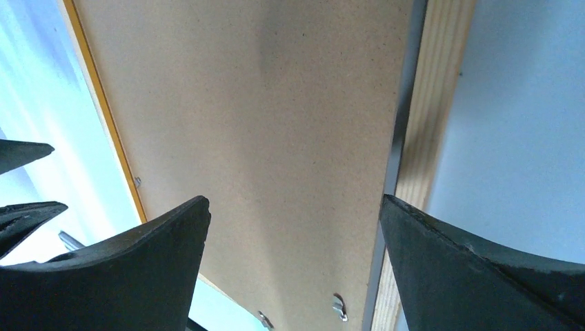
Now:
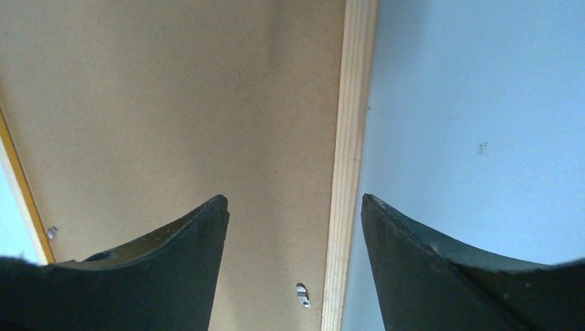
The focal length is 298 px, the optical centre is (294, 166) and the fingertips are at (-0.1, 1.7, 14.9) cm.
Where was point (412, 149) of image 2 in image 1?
[520, 132]
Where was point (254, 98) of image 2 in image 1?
[292, 66]
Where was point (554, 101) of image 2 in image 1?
out of view
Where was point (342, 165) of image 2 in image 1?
[414, 147]
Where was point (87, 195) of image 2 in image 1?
[156, 154]
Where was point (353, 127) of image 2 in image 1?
[435, 99]
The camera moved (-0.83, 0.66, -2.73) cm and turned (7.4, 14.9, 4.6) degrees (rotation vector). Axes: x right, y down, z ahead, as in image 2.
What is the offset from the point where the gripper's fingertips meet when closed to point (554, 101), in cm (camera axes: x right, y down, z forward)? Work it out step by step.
Match in image 1: out of view, so can't triangulate
Depth ≈ 14.6 cm
Right of the camera ≈ 12.9 cm
Down from the camera ≈ -3.2 cm
From the fingertips = (right, down, depth) − fingertips = (12.9, -3.2, 14.6) − (-0.1, 1.7, 14.9) = (13.0, -4.9, -0.3) cm
Between the fingers? no
